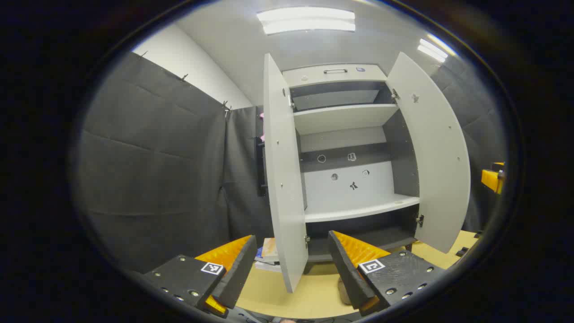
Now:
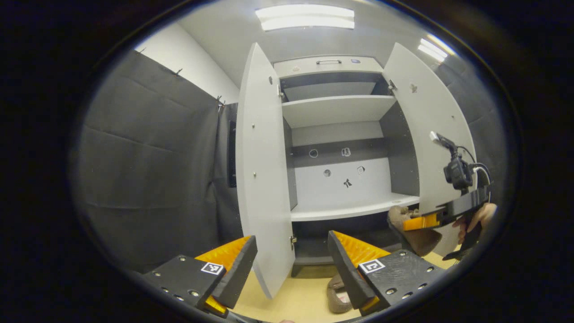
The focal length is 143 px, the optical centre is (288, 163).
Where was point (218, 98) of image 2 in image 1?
[224, 103]
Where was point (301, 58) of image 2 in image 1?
[308, 68]
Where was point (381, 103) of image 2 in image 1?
[385, 111]
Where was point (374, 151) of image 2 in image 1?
[377, 155]
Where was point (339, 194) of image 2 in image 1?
[346, 197]
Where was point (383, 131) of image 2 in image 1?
[386, 136]
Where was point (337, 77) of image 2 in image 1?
[343, 86]
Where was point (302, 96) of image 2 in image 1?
[310, 104]
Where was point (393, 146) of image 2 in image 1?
[395, 151]
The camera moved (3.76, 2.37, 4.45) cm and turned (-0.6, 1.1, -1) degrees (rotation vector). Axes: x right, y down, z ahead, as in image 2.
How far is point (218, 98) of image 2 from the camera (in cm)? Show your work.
Same point in image 1: (224, 103)
Lens distortion: too large to triangulate
Depth: about 110.9 cm
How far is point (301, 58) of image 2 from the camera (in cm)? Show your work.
Same point in image 1: (308, 68)
Lens distortion: too large to triangulate
Depth: about 50.2 cm
